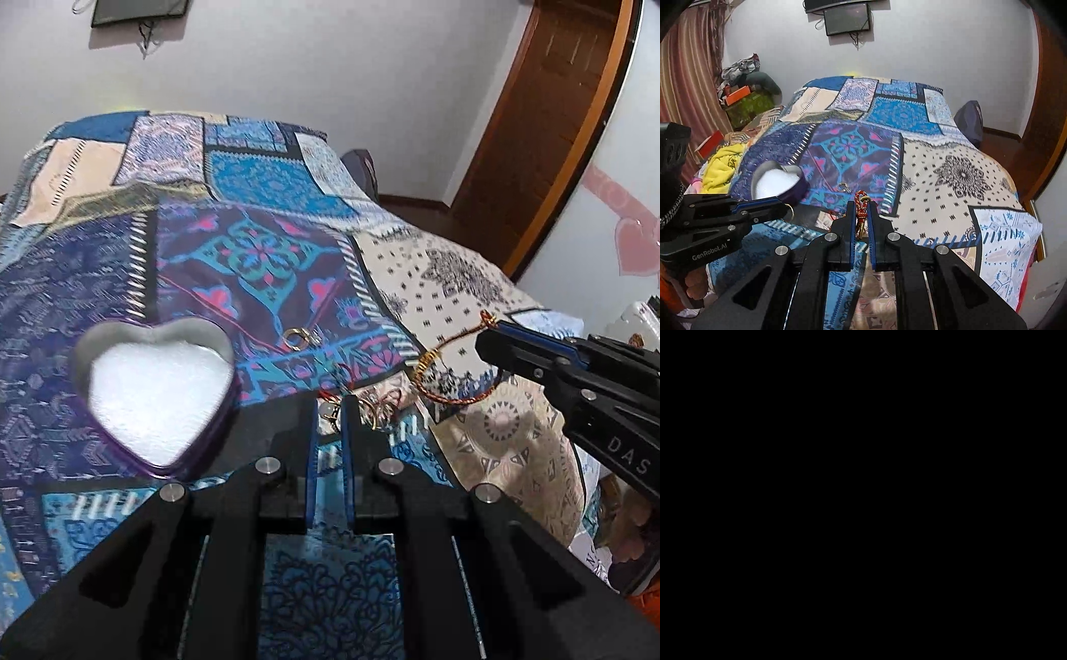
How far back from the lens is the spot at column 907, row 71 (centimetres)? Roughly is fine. 120
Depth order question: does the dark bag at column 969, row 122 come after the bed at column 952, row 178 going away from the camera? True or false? True
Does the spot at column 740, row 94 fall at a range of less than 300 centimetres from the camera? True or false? True
